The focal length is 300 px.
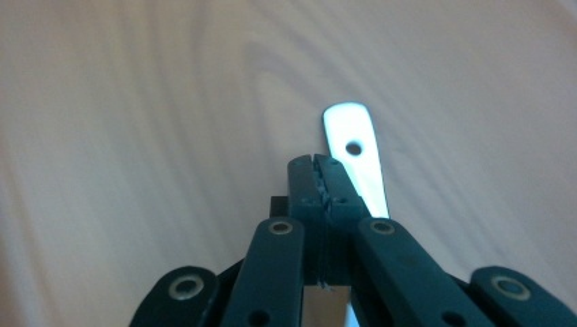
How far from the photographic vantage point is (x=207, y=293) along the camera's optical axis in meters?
0.05

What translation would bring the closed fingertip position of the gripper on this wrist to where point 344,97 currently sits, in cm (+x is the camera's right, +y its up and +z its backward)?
(1.4, 3.3, -0.6)

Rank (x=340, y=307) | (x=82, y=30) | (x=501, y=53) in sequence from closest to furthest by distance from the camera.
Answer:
(x=340, y=307), (x=501, y=53), (x=82, y=30)

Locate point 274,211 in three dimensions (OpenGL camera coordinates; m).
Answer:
(-0.004, -0.014, -0.085)

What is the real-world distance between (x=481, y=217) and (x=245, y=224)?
0.281ft

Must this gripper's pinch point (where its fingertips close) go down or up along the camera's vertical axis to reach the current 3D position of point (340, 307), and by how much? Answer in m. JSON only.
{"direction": "down", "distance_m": 0.039}

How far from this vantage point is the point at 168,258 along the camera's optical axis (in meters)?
0.12

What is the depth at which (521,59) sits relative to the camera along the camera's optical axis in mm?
113

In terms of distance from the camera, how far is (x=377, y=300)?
0.06 meters

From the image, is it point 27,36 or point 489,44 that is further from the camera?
point 27,36

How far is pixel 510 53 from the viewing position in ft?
0.37

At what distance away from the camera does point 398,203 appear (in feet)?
0.36

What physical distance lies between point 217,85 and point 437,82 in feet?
0.29

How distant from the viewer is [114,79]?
133mm

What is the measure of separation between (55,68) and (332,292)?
0.515 ft

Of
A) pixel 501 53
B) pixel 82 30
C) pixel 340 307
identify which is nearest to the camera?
pixel 340 307

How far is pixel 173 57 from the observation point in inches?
5.15

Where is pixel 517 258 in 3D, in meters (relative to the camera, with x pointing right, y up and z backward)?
(0.079, -0.033, -0.101)

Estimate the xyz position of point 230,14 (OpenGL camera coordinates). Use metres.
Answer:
(-0.026, 0.066, -0.131)

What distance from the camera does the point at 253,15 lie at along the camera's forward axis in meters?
0.13

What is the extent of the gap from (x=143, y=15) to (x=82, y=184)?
0.267 feet

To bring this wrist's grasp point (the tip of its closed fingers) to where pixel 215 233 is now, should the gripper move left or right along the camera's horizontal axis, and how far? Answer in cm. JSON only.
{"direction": "left", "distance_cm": 3.7}

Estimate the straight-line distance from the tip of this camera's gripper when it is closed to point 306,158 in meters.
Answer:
0.008

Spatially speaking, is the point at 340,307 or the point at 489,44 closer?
the point at 340,307

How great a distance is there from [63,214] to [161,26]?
0.09 m

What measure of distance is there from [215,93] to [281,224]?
7.5 centimetres

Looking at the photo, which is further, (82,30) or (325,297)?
(82,30)
